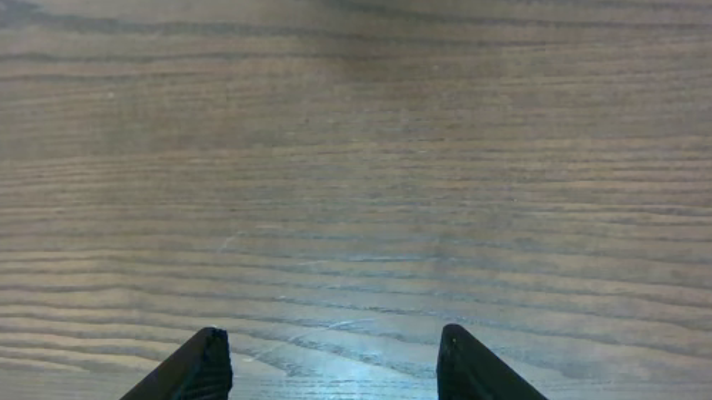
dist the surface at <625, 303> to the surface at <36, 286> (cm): 36.9
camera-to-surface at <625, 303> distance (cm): 27.1
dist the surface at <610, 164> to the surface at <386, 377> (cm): 17.8
